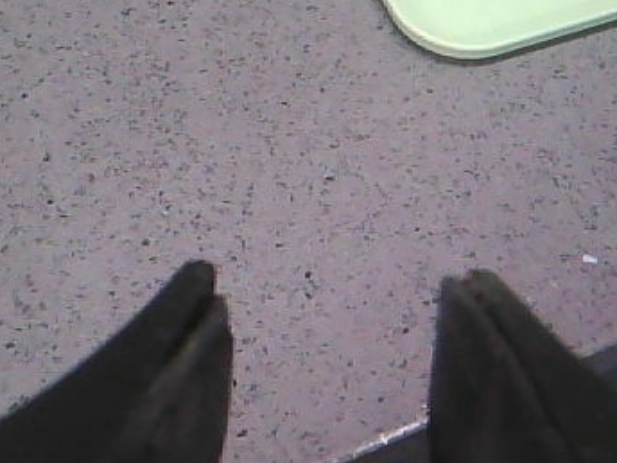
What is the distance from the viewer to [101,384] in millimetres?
87

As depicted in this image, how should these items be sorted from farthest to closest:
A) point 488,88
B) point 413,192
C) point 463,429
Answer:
point 488,88
point 413,192
point 463,429

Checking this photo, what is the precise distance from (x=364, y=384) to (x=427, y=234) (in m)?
0.062

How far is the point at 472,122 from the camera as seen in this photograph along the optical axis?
1.159 feet

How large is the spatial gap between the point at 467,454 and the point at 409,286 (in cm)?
21.0

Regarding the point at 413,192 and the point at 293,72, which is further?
the point at 293,72

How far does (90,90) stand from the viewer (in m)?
0.359

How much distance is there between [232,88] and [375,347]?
0.406 feet

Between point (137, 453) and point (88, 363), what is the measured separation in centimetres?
1.5

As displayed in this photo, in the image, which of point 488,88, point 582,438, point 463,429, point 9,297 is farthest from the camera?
point 488,88

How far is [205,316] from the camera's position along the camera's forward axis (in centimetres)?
10.7

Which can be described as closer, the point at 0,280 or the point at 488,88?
the point at 0,280

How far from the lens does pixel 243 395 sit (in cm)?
29.8

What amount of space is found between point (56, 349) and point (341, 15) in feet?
0.596

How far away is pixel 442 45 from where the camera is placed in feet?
1.190

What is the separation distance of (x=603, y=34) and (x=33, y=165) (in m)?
0.245

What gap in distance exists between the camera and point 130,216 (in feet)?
1.086

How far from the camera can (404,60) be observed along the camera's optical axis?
368 millimetres

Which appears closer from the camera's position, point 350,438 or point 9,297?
point 350,438

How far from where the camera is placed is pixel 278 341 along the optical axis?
30.8cm

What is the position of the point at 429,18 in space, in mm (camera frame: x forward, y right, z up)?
(376, 53, 93)

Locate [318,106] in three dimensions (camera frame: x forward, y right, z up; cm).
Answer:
(35.7, 0.4, 5.1)

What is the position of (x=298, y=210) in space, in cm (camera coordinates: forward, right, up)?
(33.3, -0.4, 0.8)
